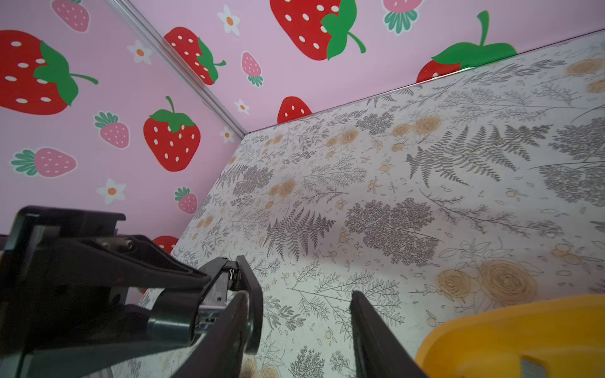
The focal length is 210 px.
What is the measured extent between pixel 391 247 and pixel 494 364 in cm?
12.7

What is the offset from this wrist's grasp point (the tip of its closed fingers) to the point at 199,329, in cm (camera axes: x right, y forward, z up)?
(-5.9, 3.4, -3.2)

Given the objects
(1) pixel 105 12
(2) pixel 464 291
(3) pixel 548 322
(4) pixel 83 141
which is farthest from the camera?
(1) pixel 105 12

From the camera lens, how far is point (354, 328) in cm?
8.9

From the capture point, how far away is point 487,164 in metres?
0.27

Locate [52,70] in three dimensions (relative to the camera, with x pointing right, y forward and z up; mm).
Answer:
(-599, 513, 258)

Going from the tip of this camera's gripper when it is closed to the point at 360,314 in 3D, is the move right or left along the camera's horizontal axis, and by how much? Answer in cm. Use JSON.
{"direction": "right", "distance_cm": 2.4}

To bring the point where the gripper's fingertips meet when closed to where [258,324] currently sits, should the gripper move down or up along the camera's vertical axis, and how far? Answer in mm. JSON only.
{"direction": "down", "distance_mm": 30}

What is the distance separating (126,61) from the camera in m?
0.62

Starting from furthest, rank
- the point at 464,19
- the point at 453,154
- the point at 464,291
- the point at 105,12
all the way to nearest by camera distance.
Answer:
the point at 105,12 → the point at 464,19 → the point at 453,154 → the point at 464,291

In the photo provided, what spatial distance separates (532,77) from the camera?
29.7 cm

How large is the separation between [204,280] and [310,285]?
203 mm

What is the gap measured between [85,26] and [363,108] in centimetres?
74.9

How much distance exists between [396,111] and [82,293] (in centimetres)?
47.8

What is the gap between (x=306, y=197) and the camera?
42.8cm

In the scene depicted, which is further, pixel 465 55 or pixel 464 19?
pixel 465 55

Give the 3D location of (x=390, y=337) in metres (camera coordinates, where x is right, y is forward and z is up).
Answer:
(0.029, 0.067, -0.046)

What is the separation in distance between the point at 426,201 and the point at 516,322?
157 millimetres

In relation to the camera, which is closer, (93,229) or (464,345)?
(93,229)

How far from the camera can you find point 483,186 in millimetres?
256

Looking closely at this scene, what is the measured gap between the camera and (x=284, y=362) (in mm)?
272

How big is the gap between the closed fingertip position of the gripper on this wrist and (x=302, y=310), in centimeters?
23.5

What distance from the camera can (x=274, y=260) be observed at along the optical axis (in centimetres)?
38.1

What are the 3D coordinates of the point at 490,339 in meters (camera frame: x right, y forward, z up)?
(0.149, 0.164, -0.113)

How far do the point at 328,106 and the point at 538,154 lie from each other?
0.45 m

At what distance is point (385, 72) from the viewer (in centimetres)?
46.9

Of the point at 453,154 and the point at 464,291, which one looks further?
the point at 453,154
